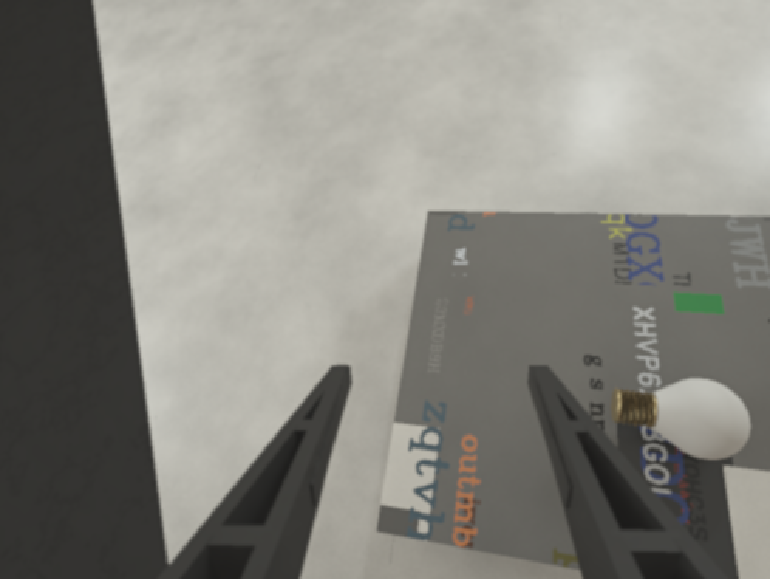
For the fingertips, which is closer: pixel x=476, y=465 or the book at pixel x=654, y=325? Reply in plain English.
The closer one is pixel x=476, y=465.

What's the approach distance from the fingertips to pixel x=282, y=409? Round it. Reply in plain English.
3 inches along the approach axis.

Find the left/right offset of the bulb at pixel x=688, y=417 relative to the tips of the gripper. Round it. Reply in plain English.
It's 3 inches right.

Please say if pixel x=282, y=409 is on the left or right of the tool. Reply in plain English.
Easy: left.

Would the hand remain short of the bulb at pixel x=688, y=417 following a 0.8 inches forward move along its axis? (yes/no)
no

